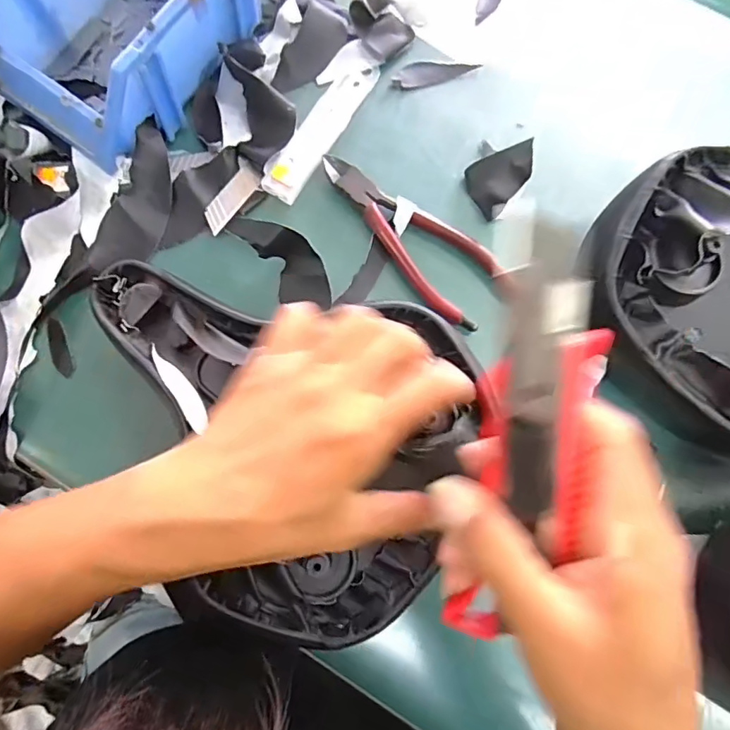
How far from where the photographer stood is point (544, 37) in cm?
40.8

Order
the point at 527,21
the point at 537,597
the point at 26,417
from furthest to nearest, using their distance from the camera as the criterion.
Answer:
the point at 527,21 → the point at 26,417 → the point at 537,597

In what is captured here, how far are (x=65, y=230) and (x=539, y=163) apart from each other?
0.333 metres

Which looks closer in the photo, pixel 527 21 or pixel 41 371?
pixel 41 371

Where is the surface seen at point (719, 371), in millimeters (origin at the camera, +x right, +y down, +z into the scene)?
(194, 3, 314)

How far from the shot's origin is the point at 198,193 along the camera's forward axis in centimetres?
34.0

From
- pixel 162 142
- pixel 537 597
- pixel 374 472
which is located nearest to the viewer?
pixel 537 597

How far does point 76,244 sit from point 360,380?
24.0 cm

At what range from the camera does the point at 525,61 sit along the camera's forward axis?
398 mm

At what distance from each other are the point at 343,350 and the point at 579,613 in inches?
4.84

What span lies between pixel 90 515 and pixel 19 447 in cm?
15.4

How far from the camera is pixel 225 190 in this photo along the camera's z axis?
34.4 cm

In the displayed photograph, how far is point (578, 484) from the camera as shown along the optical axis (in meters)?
0.176

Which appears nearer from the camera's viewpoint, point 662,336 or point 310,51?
point 662,336

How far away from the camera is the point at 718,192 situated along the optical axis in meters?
0.303

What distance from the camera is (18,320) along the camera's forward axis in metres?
0.310

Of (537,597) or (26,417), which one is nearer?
(537,597)

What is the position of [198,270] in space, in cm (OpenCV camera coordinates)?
(-11.6, -6.5, 33.5)

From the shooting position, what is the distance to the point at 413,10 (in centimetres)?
38.7

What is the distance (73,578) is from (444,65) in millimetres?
407

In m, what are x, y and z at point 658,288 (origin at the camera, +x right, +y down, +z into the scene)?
(0.162, -0.043, 0.312)

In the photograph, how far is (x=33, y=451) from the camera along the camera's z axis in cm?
29.7

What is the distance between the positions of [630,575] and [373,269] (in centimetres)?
23.6
